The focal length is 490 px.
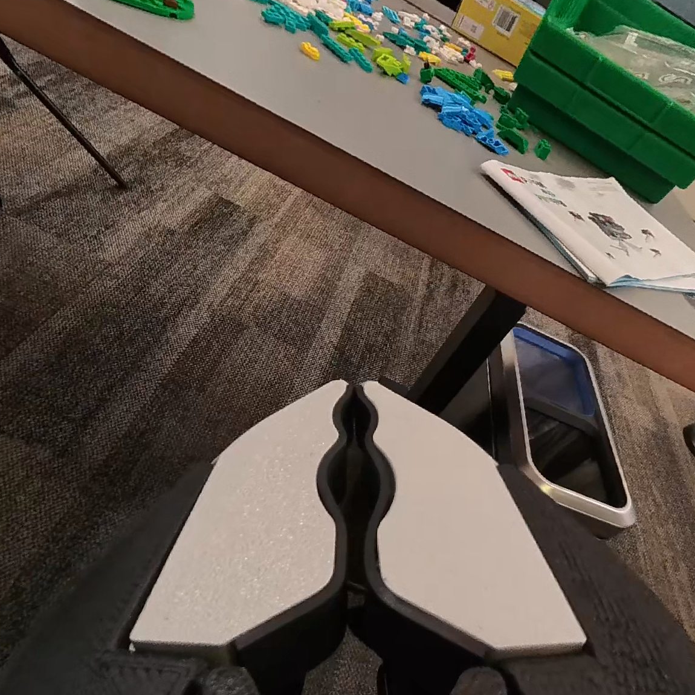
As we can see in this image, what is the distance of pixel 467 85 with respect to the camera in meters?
0.51

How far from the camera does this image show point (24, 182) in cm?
128.3

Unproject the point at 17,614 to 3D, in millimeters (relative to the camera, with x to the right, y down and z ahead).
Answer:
(-455, 371, 631)

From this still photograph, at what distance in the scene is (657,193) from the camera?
51.5cm

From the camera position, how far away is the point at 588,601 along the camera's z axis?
0.06m

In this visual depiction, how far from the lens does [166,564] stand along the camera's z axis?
71 mm

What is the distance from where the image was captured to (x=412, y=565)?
7.1cm

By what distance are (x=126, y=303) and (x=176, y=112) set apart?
91.4 cm

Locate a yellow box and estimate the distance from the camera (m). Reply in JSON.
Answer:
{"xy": [494, 16], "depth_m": 0.732}

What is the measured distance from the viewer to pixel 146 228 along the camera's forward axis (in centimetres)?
134.3

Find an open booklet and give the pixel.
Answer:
(607, 232)

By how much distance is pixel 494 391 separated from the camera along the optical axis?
817 mm

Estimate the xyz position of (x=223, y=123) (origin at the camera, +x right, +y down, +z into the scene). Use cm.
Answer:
(-7.0, -12.1, 29.8)
